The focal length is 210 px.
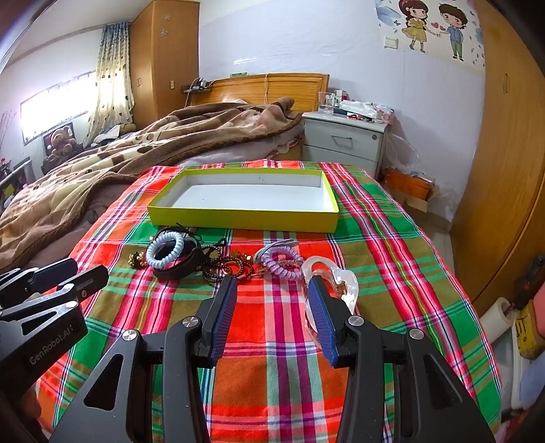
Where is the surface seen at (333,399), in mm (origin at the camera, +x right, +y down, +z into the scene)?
(48, 130, 115)

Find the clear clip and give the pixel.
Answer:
(336, 283)

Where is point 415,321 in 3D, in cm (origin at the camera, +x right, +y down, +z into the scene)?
(14.8, 9.5, 16.2)

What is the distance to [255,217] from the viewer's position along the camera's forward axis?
0.27 metres

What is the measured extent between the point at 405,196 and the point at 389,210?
0.88m

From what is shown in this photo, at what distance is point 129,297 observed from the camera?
0.19 metres

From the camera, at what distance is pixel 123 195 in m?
0.38

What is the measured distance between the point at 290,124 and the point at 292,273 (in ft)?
2.85

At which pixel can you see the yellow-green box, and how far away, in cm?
[244,212], 26.4 cm

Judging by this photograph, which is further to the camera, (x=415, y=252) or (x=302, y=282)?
(x=415, y=252)

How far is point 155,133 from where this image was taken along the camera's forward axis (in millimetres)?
981

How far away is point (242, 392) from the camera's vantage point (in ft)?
0.40

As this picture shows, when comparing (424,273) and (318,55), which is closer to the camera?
(424,273)

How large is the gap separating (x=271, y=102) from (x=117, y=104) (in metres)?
1.95

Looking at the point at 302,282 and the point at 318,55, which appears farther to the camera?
the point at 318,55

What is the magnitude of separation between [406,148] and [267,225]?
108.8cm

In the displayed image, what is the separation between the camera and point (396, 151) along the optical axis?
95.7cm

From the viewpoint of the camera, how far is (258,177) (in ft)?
1.29

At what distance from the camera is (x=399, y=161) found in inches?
38.49
